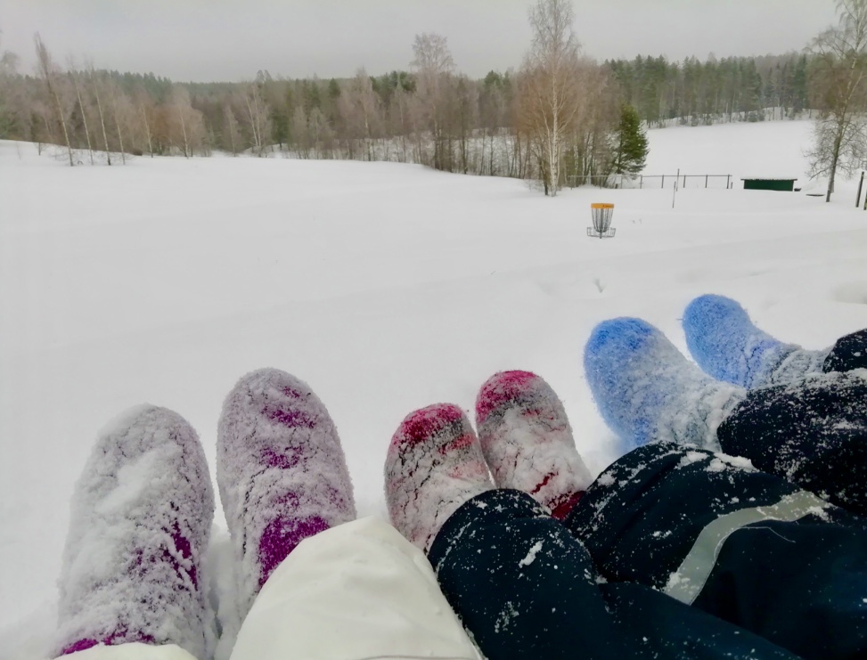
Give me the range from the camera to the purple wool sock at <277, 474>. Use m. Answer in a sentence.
From the lens, the purple wool sock at <277, 474> is about 0.530 m away.

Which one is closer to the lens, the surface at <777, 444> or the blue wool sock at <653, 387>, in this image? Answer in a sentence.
From the camera's viewpoint, the closer of the surface at <777, 444> and the blue wool sock at <653, 387> is the surface at <777, 444>.

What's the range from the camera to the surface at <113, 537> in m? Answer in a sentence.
The surface at <113, 537> appears at a camera distance of 0.503 m.

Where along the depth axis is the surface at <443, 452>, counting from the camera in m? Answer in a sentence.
Looking through the camera, the surface at <443, 452> is about 0.549 m away.

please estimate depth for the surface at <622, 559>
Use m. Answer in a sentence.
The surface at <622, 559> is at a depth of 0.469 m.

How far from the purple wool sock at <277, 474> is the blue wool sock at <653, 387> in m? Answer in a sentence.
The 3D distance between the blue wool sock at <653, 387> and the purple wool sock at <277, 474> comes to 0.375 m.

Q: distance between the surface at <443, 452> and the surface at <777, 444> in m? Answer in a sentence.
A string stretched from the surface at <443, 452> to the surface at <777, 444> would measure 0.283 m.

